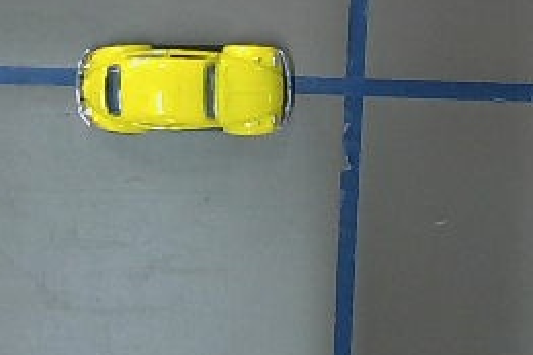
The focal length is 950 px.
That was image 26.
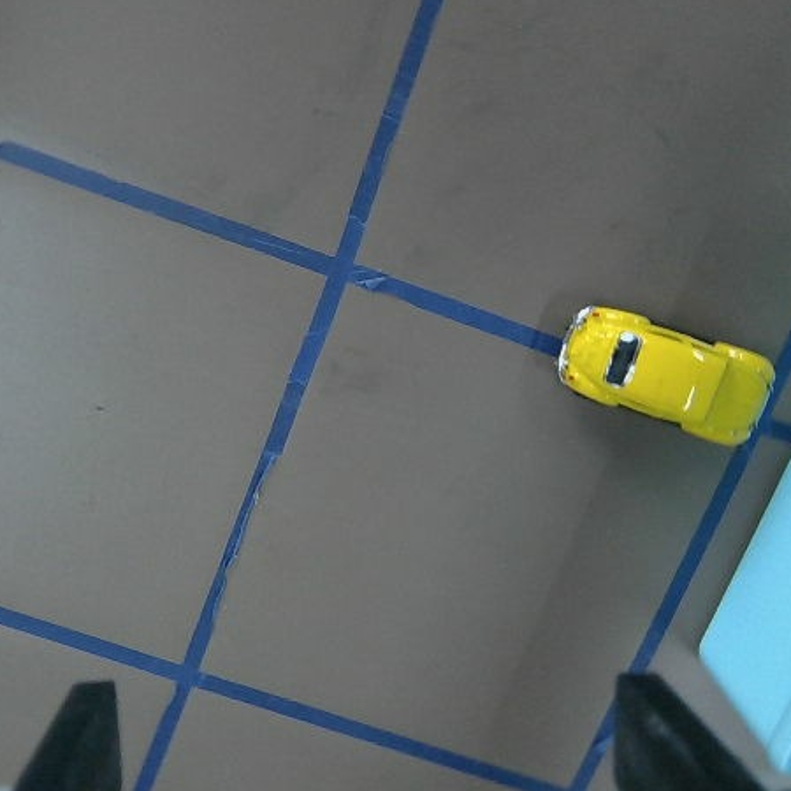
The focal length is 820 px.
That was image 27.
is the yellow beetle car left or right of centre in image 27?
Right.
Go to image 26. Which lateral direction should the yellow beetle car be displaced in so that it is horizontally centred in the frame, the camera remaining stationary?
Right.
